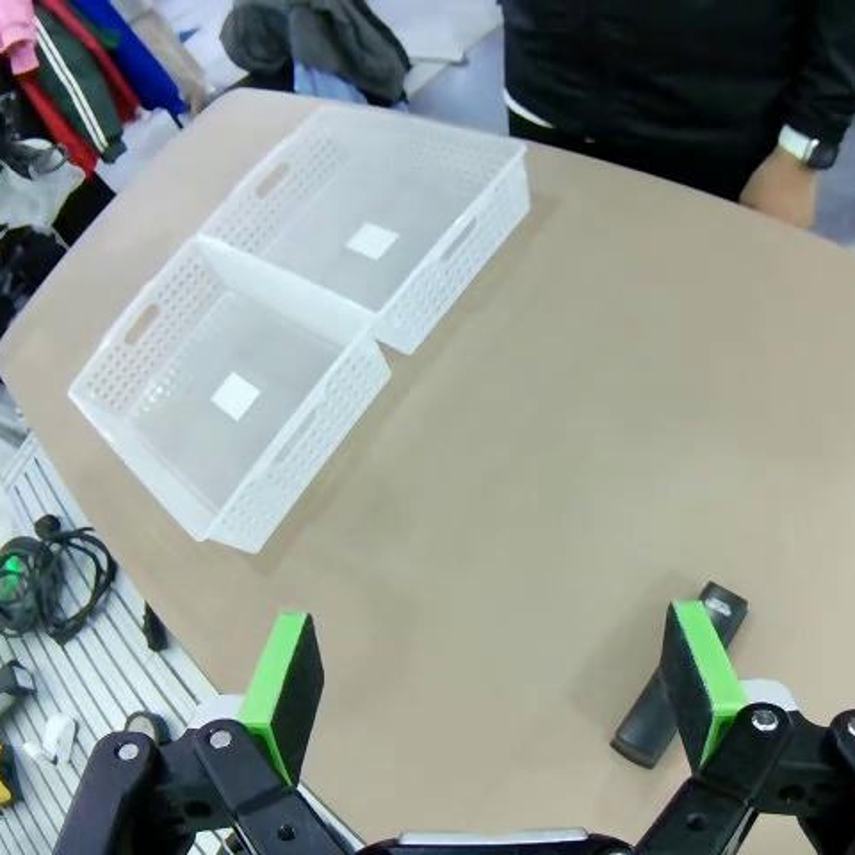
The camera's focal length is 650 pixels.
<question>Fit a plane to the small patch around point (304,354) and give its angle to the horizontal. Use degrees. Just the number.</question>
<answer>0</answer>
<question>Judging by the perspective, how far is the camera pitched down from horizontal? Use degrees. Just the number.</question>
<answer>56</answer>
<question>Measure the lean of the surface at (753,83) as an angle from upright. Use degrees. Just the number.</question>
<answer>2</answer>
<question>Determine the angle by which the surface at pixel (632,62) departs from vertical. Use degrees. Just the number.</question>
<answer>3</answer>
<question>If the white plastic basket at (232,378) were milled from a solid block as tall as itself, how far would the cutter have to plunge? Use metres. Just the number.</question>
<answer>0.07</answer>
